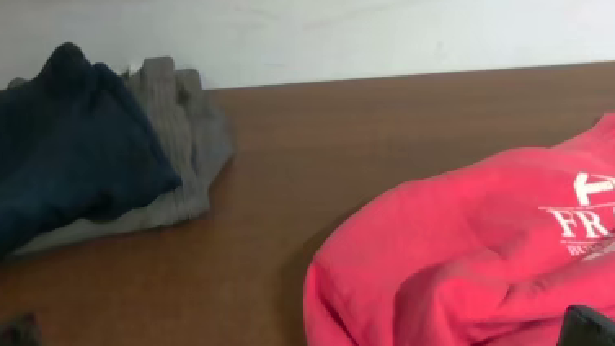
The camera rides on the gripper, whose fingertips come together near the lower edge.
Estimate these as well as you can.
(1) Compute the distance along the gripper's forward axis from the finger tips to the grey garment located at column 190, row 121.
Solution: 400 mm
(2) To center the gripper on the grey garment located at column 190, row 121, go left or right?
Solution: Left
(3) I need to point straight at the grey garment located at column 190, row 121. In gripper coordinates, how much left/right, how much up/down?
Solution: Left: 111 mm, down: 128 mm
